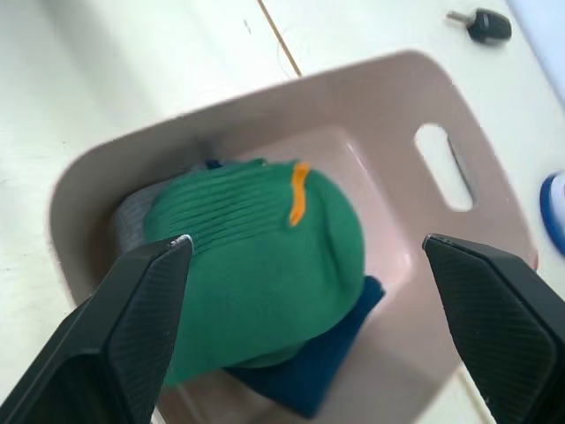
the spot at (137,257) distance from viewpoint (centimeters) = 7.6
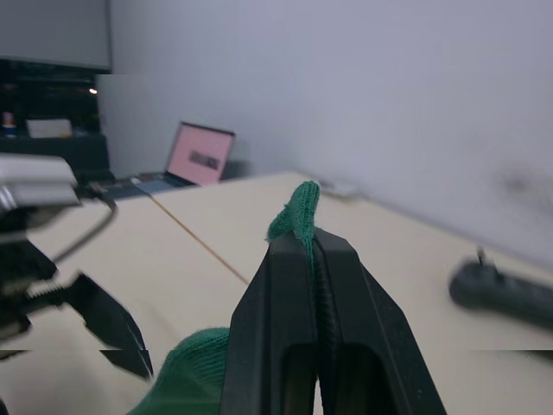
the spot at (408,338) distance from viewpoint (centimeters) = 6.1
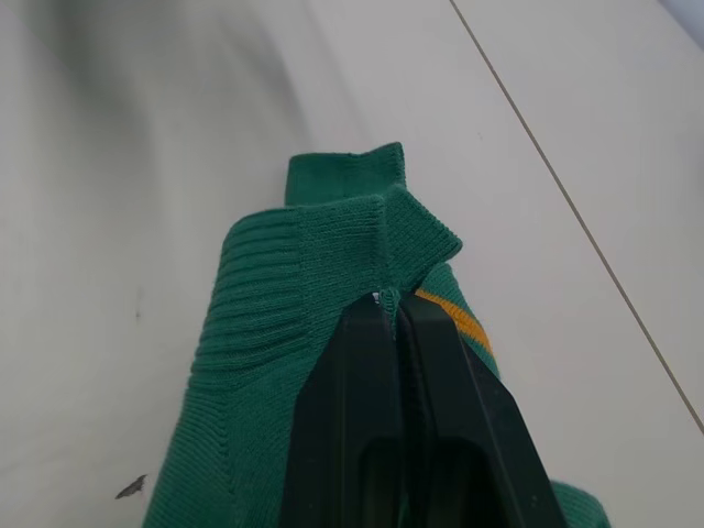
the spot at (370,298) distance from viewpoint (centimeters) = 9.4
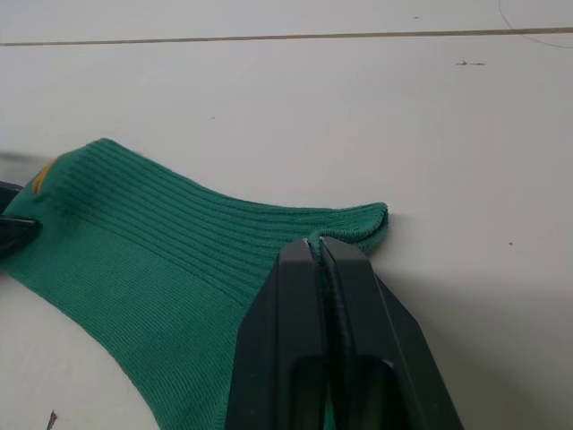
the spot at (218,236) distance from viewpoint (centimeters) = 12.7
